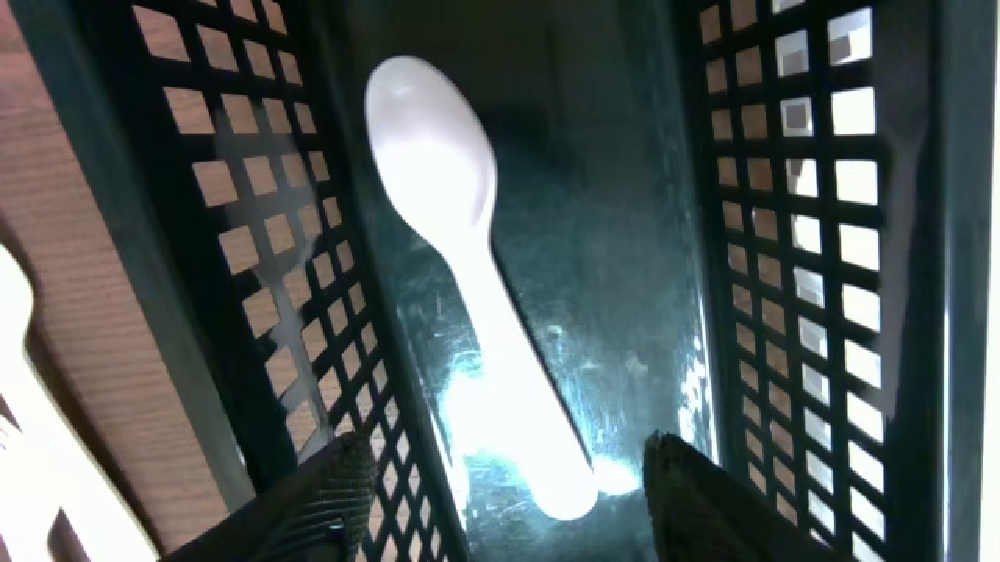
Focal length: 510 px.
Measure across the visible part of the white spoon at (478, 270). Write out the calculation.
Physical size ≈ 16.3 cm
Edge pixels: (394, 59), (577, 515)
Size in the image = √((577 − 394)² + (515 − 59)²) = 491 px
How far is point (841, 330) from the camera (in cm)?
10.4
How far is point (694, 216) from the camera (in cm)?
15.6
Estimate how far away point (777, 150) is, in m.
0.11
